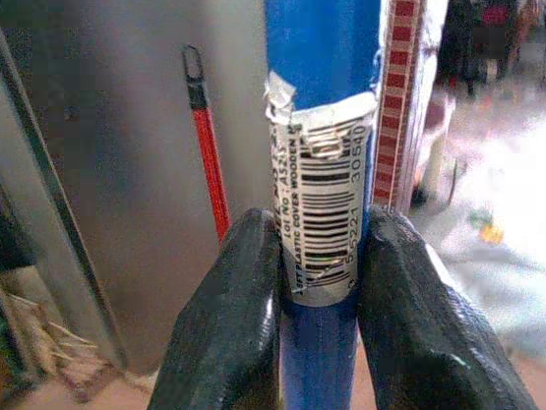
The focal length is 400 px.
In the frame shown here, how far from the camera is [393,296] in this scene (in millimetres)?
67

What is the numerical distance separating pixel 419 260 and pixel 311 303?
0.02 meters

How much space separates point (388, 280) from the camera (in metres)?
0.07

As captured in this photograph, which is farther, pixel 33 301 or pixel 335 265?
pixel 33 301

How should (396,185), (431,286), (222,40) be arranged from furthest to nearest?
1. (396,185)
2. (222,40)
3. (431,286)

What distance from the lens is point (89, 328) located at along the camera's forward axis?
0.93 m

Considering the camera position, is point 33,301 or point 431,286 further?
point 33,301

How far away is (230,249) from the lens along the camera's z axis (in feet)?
0.24

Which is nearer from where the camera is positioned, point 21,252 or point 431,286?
point 431,286

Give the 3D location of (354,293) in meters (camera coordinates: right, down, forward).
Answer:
(0.017, 0.018, 0.081)

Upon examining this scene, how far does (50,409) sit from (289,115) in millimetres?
1152

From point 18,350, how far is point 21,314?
3.93 inches

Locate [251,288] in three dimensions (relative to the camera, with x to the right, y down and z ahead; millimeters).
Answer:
(-4, 14, 65)

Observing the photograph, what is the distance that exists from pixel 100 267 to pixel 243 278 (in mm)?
789

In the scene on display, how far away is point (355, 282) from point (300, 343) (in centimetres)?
2.1

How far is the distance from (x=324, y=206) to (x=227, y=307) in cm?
2.3

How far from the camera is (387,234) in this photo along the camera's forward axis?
0.252ft

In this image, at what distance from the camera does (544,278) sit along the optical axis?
1.22m

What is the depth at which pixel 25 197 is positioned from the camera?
778mm

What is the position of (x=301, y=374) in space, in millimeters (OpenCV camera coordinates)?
(7, 40, 95)

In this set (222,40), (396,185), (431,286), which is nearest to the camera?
(431,286)

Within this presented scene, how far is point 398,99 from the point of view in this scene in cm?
91.9

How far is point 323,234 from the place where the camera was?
0.233 feet
